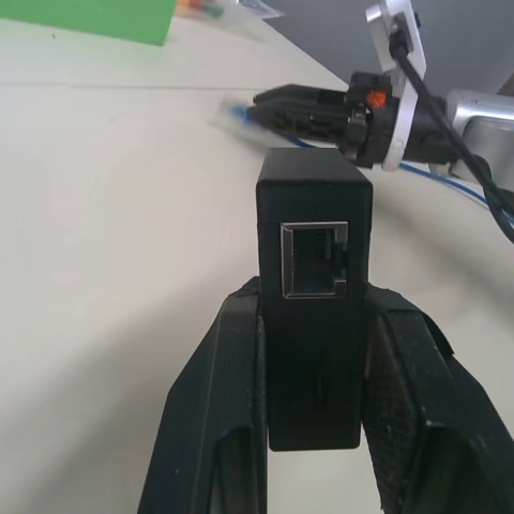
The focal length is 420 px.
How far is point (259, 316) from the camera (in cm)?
8.1
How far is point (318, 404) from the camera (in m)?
0.084
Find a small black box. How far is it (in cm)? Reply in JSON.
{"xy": [313, 195], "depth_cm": 7.7}
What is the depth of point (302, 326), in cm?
8.1
